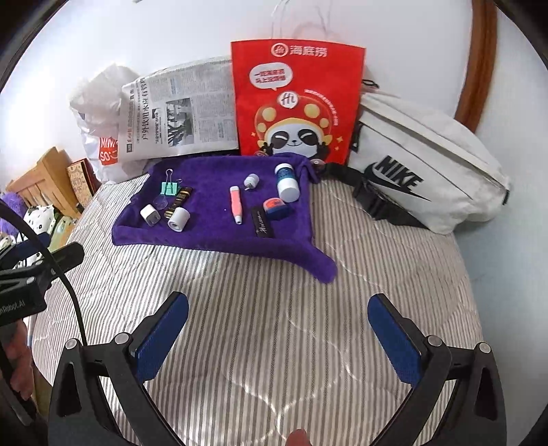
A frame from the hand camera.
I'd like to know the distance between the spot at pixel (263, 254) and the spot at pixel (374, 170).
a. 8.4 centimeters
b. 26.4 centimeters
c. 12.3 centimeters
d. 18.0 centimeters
b
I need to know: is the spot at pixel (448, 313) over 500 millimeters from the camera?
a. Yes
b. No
b
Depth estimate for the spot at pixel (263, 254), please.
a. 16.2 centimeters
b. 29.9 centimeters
b
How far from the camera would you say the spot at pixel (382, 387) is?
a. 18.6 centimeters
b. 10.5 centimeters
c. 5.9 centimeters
a
